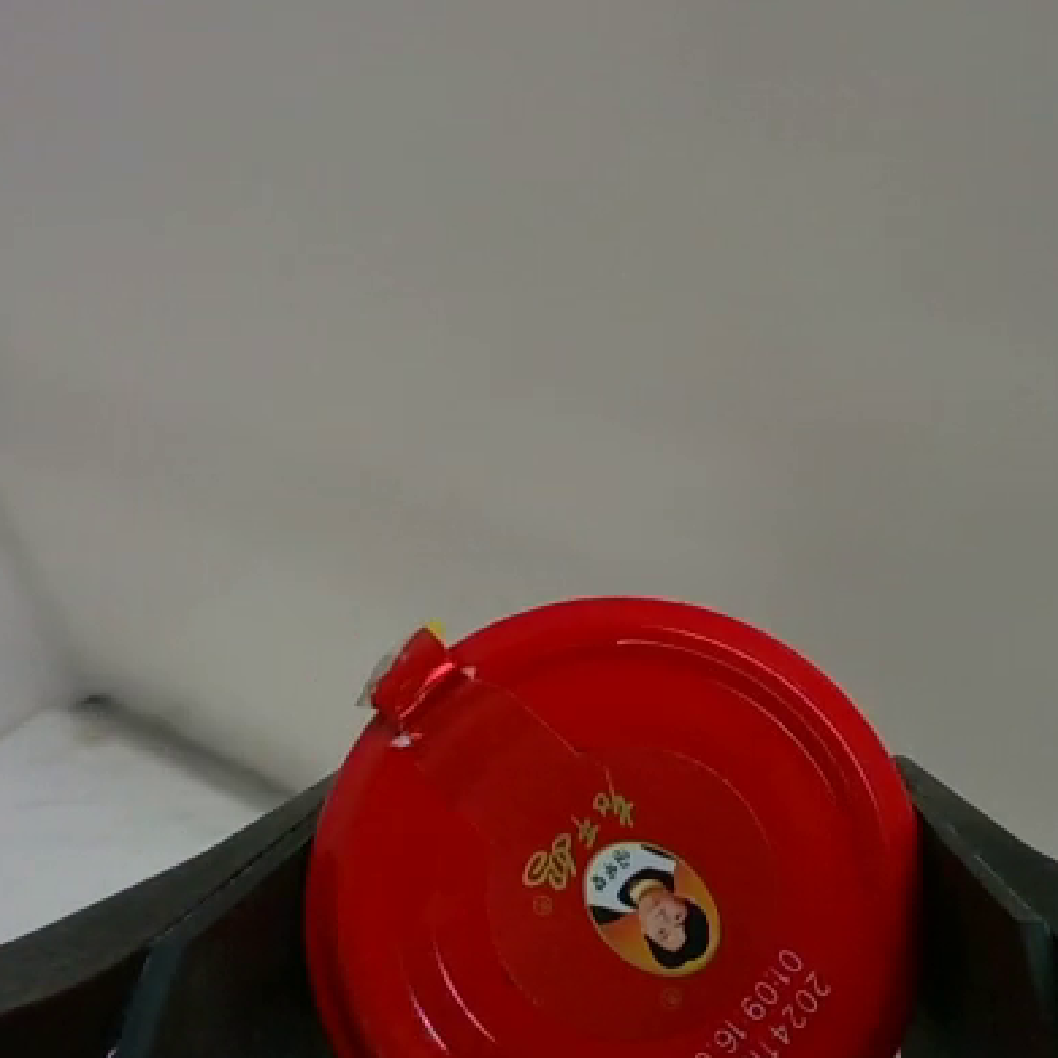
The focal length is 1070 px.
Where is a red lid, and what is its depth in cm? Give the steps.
Pixel: (612, 880)
Edges: (309, 914), (913, 914)
Apparent size = 913 − 309 = 604 px
True size ≈ 6.2 cm
Distance = focal length × true size / apparent size = 1070 × 6.2 / 604 = 11.0 cm
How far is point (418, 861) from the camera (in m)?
0.109
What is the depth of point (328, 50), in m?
0.402
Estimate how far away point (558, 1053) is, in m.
0.105
